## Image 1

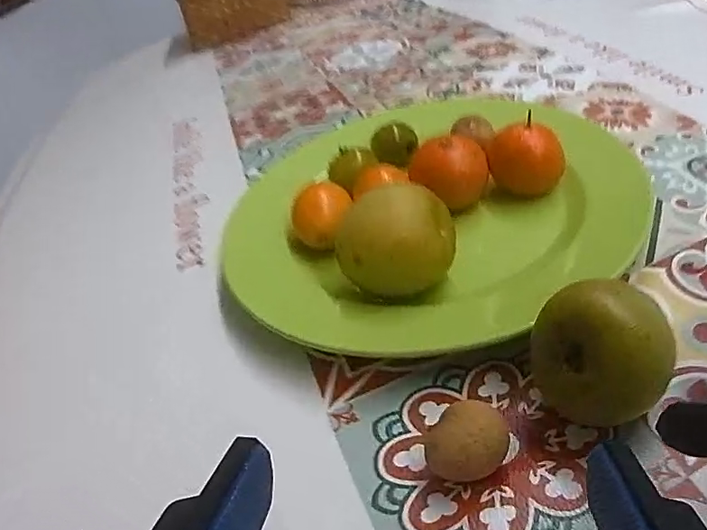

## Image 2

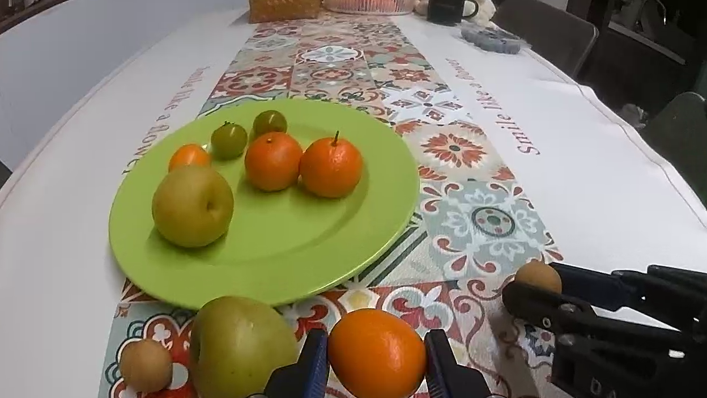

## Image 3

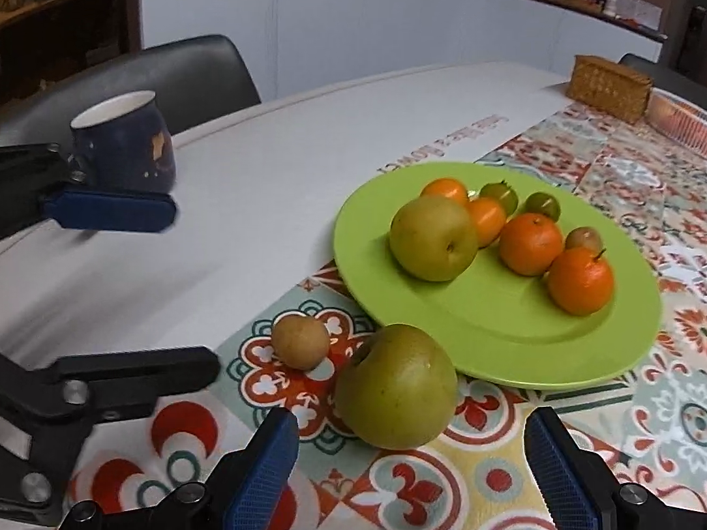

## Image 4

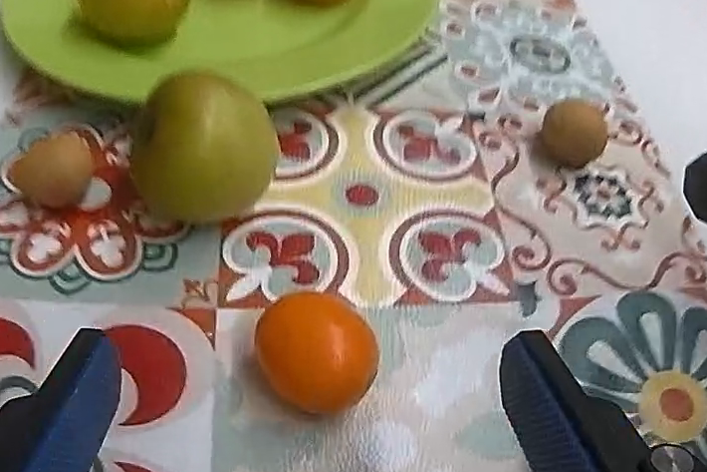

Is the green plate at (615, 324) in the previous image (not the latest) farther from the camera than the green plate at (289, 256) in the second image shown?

yep

